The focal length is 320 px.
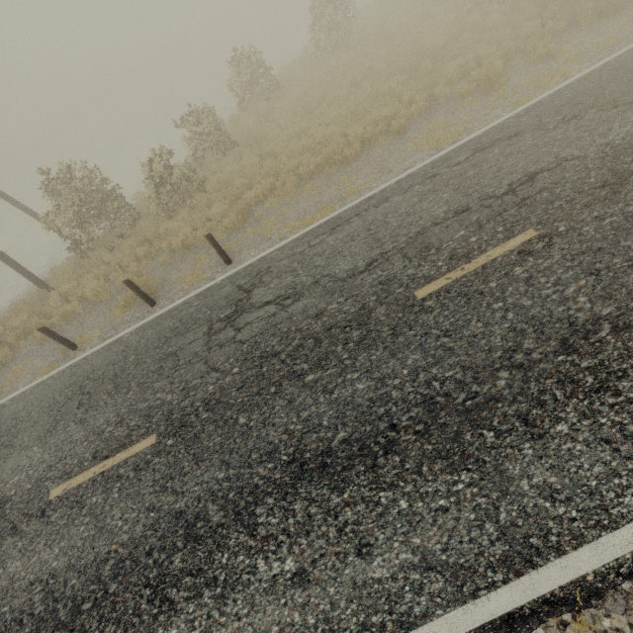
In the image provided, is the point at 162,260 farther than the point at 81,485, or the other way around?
the point at 162,260

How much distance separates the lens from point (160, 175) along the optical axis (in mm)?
10961

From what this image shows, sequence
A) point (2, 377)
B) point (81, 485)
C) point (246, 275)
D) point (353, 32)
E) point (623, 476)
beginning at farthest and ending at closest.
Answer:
1. point (353, 32)
2. point (2, 377)
3. point (246, 275)
4. point (81, 485)
5. point (623, 476)

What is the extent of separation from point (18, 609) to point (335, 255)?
7702 mm

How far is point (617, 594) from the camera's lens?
2.89 meters

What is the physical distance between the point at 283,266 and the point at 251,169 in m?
5.42

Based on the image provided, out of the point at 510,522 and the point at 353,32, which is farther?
the point at 353,32

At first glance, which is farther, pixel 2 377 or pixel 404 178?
pixel 2 377

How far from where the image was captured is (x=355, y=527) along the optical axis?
377 centimetres

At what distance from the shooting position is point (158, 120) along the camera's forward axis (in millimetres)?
28297

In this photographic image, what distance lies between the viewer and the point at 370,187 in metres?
8.31

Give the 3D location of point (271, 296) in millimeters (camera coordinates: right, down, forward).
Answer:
(-968, -436, 6805)

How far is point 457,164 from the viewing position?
724 cm

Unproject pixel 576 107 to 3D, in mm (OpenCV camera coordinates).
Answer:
(5656, -4557, 6895)

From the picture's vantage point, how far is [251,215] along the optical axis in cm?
987

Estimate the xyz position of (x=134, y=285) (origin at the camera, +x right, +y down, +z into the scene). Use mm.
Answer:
(-4721, -806, 8188)

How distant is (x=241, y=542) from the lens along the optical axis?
4.11 metres

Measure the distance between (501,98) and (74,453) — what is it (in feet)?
43.3

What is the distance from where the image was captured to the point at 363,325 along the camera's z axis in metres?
5.39

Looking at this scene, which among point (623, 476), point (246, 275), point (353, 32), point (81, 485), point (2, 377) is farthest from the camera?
point (353, 32)
